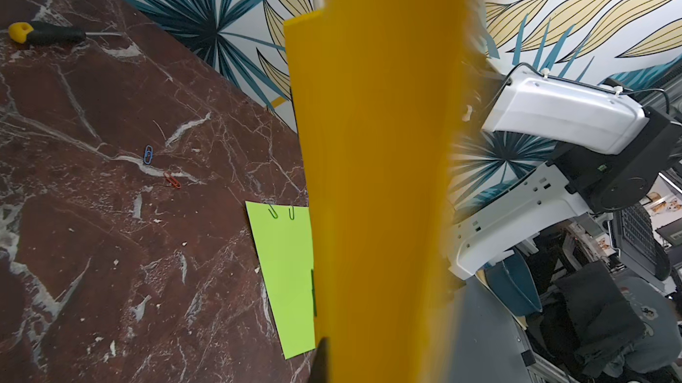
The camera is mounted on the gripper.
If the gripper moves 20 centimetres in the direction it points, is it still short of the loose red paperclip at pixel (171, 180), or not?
Yes
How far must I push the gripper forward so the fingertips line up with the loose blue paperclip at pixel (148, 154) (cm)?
About 33.6 centimetres, forward only.
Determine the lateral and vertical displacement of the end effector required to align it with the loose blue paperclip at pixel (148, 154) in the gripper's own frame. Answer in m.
You'd move 0.250 metres to the left and 0.103 metres down.
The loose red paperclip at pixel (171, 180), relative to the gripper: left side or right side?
left
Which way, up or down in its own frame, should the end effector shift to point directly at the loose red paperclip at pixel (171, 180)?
To aim directly at the loose red paperclip at pixel (171, 180), the end effector must shift, in its own frame, down.
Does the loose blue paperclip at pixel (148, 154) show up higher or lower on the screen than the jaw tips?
In the 2D image, the loose blue paperclip at pixel (148, 154) appears higher than the jaw tips.
